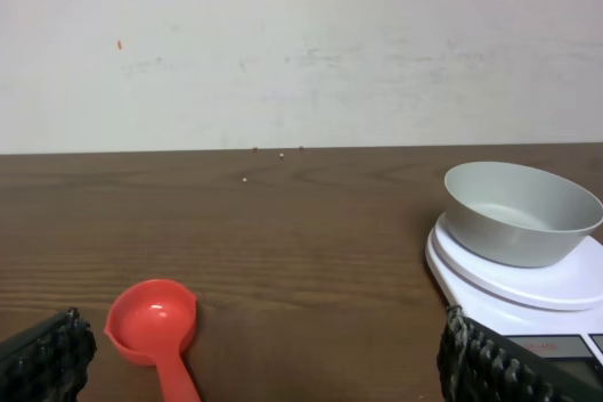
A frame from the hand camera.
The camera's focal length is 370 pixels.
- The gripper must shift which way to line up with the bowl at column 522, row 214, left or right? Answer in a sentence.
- The lateral correction needed for the bowl is to the right.
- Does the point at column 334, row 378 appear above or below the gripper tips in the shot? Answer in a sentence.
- The point at column 334, row 378 appears below the gripper tips in the shot.
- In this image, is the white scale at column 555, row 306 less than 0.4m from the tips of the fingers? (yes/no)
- yes
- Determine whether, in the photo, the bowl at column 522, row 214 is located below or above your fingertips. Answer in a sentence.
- The bowl at column 522, row 214 appears above the fingertips in the photo.
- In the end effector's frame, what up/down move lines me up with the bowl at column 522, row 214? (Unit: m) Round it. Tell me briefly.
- Move the gripper 0.09m down.
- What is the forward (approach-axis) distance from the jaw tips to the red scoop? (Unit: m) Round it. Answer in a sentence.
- Looking down the gripper's axis, the fingertips are behind the red scoop by 0.15m.
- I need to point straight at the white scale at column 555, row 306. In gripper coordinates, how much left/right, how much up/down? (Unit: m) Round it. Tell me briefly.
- It's 0.21m right and 0.12m down in the gripper's frame.
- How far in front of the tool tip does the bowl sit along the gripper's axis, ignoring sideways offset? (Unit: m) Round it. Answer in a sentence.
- Only counting the approach direction, the bowl is forward of the fingertip plane by 0.25m.
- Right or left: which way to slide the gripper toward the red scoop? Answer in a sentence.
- To line up with the red scoop, the gripper must shift left.
